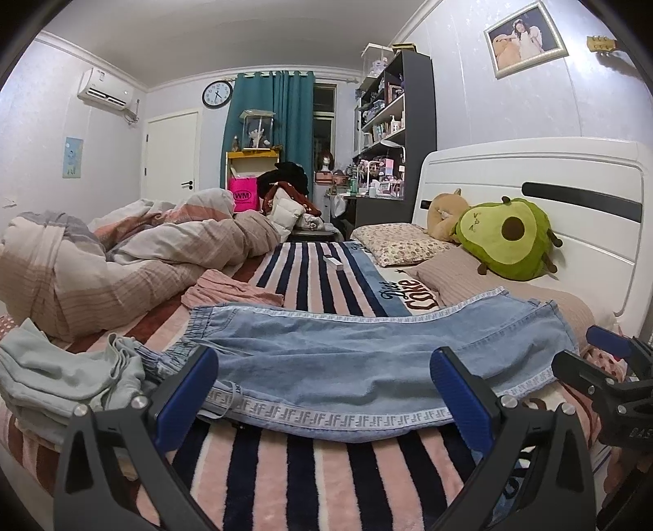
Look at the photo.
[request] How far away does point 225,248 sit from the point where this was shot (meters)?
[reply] Roughly 0.84m
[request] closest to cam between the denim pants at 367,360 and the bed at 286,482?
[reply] The bed
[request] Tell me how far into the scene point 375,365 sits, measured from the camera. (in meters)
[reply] Roughly 0.37m
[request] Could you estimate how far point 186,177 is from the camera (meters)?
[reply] Roughly 2.81m
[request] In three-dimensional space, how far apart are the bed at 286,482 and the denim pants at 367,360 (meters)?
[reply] Roughly 0.23m
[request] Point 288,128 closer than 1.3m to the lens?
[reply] No
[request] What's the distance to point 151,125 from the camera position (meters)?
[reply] Roughly 2.44m
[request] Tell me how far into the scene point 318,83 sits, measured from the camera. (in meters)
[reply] Roughly 2.62m
